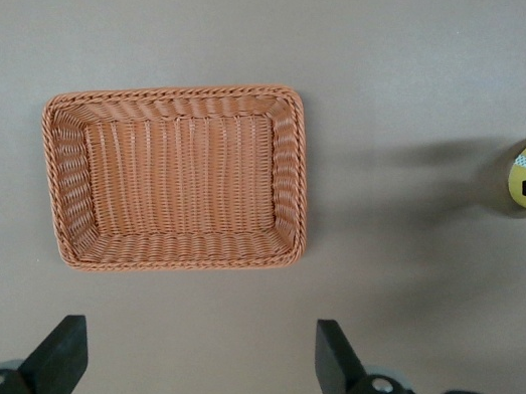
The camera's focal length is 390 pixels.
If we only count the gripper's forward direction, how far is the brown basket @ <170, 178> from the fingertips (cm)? I'd say 42.3 cm.
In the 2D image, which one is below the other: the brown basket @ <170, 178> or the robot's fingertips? The robot's fingertips appear below the brown basket @ <170, 178> in the 2D image.
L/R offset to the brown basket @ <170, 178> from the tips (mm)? Around 74 mm to the left.
